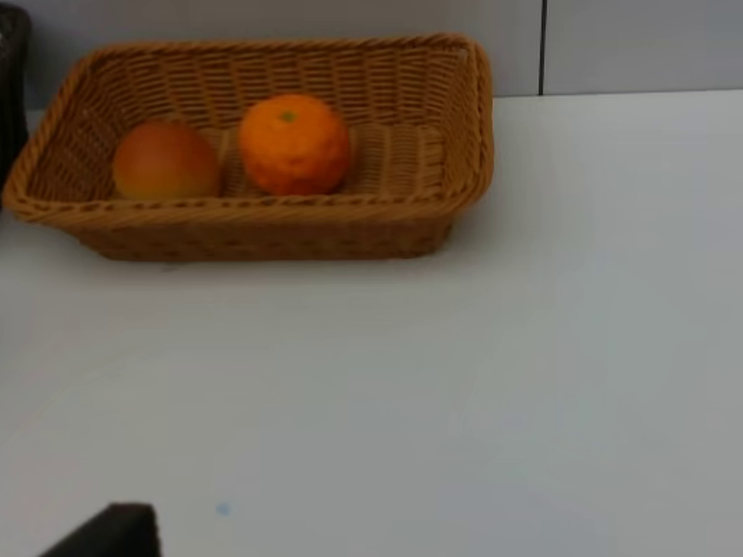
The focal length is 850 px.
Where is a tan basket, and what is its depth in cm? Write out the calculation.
Pixel: (256, 237)
Edge pixels: (17, 158), (493, 144)
Size in the image = sqrt((493 - 17)^2 + (158 - 144)^2) = 476 px
Real size ≈ 30.6 cm
Distance = focal length * real size / size in the image = 850 * 30.6 / 476 = 54.6 cm
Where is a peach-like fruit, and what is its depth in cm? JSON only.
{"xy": [165, 160], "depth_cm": 55.1}
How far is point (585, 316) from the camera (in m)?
0.518
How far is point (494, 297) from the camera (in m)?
0.534
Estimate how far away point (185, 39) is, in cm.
67.0
